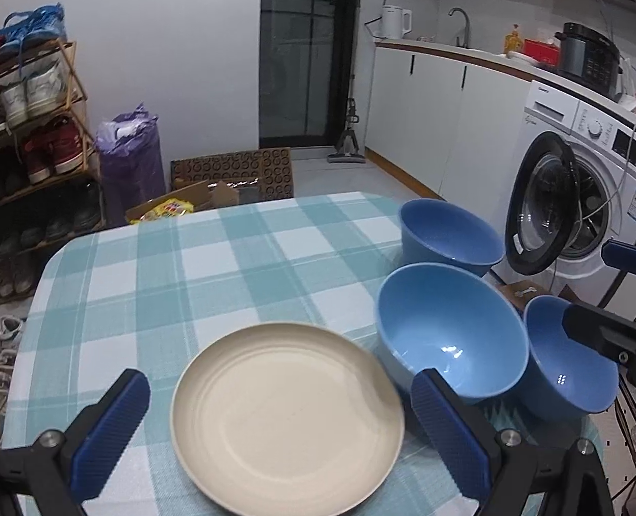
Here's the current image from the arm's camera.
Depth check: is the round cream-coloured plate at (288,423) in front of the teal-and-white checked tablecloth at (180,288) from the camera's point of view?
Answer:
yes
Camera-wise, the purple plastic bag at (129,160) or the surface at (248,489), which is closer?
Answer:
the surface at (248,489)
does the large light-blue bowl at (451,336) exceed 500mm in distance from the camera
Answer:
no
